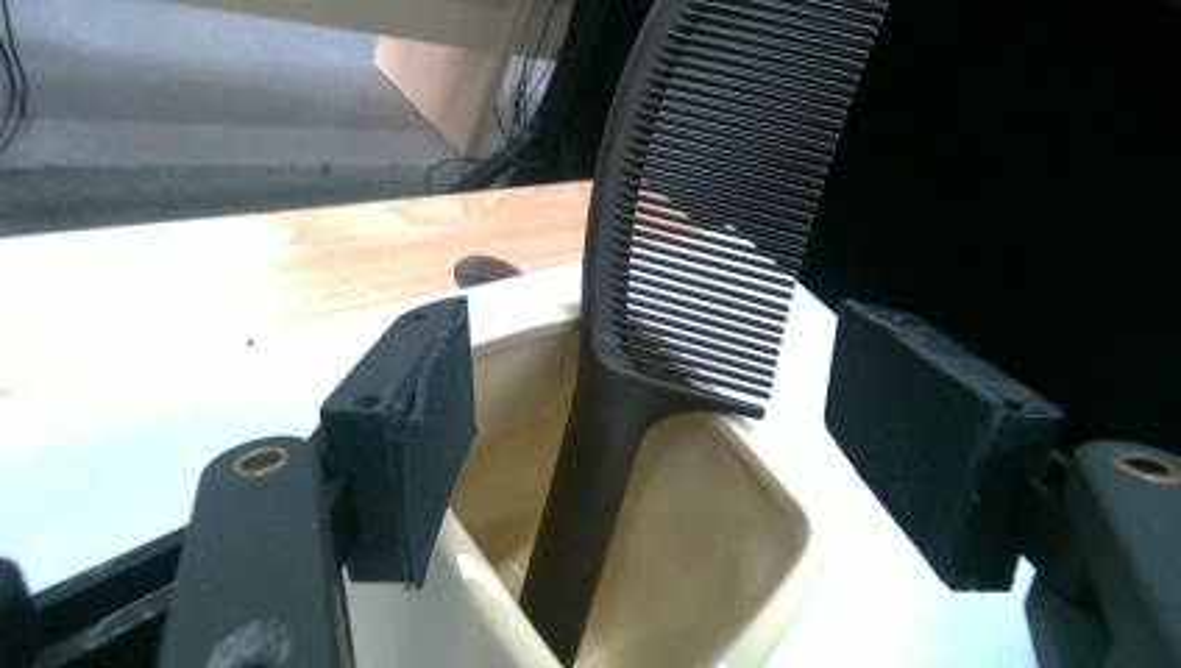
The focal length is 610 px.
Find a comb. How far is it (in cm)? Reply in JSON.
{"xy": [739, 79], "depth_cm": 11.6}
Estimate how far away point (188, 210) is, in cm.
125.0
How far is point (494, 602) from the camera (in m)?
0.090
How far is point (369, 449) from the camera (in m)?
0.068
